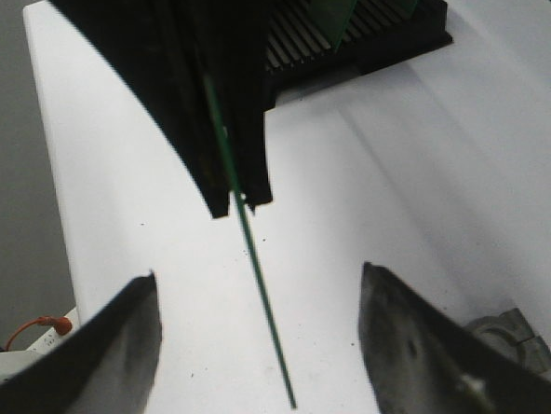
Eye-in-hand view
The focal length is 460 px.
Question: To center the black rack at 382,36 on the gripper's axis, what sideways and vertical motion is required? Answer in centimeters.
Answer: It's 10.7 cm to the right and 4.7 cm up in the gripper's frame.

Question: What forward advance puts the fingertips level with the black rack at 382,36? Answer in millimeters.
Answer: 314 mm from the fingertips.

